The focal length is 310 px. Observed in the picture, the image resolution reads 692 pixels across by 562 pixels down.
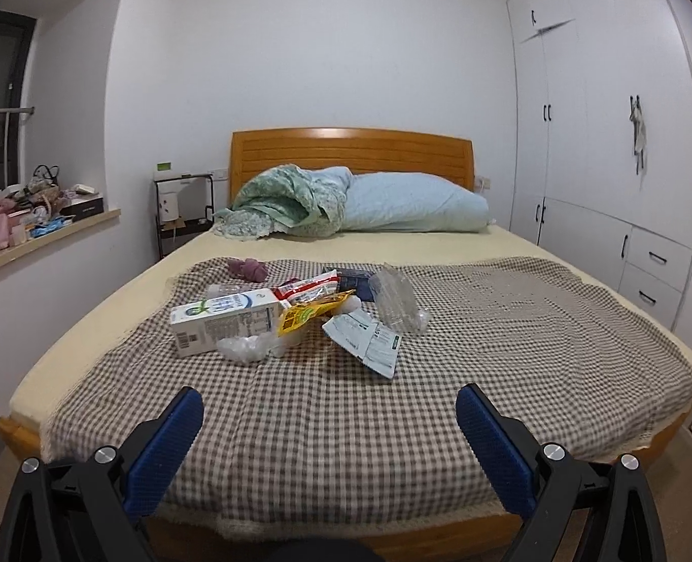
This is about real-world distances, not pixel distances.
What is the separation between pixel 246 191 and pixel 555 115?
203.0cm

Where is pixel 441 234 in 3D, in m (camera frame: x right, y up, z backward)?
(0.475, 0.233, -1.502)

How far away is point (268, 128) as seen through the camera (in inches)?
77.36

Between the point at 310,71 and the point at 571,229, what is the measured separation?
2.026 m

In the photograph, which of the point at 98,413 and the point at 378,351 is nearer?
the point at 98,413

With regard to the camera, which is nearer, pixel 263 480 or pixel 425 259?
pixel 263 480

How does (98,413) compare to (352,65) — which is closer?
(98,413)

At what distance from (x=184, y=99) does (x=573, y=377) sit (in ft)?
8.531

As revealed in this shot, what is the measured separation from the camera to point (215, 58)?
171.8 centimetres

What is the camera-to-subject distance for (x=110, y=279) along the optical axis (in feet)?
4.632

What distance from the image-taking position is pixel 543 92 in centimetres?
161.3

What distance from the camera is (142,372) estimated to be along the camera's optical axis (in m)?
0.419

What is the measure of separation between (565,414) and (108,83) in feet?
7.397

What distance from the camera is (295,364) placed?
0.466 m

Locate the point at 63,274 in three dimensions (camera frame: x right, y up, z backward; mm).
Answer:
(-1317, 55, -1017)

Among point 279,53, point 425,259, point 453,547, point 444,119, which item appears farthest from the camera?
point 444,119

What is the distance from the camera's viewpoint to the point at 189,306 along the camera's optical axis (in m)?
0.510

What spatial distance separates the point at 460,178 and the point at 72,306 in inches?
100.32

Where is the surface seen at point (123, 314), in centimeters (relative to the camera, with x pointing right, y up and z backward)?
(-53.0, -7.3, -60.6)

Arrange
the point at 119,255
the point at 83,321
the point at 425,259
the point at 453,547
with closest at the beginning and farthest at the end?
the point at 453,547
the point at 83,321
the point at 425,259
the point at 119,255

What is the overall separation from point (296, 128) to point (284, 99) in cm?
25.2

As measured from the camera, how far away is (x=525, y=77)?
1767mm

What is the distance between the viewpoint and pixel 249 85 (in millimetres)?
1836
